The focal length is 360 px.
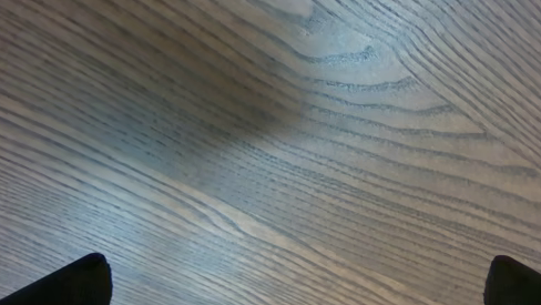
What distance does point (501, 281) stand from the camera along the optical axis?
0.274 feet

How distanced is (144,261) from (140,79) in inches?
4.58

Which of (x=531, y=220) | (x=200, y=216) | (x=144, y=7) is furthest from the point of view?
(x=531, y=220)

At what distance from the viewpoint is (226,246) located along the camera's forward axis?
9.27 inches

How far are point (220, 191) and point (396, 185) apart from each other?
4.38 inches

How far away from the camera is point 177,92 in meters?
0.195

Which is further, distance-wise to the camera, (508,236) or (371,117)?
(508,236)

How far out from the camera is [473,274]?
26.3 cm

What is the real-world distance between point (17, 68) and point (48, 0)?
0.124 ft

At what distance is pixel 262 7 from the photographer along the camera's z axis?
0.594ft

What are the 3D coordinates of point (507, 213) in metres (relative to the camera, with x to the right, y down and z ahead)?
(0.167, 0.043, 0.243)

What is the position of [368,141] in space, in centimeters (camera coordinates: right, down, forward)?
(5.9, -0.7, 21.4)

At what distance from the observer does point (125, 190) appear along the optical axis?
0.704ft

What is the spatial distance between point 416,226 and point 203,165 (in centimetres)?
14.8

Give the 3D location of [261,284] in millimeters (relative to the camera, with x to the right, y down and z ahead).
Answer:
(-6, 91, 250)

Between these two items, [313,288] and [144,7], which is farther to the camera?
[313,288]

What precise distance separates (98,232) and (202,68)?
120mm

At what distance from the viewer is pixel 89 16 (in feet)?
0.582

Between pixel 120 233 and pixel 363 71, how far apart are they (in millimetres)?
174

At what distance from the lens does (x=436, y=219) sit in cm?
24.0

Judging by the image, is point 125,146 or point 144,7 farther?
point 125,146

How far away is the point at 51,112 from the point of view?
19.4cm

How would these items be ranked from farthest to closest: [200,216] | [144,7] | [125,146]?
[200,216]
[125,146]
[144,7]
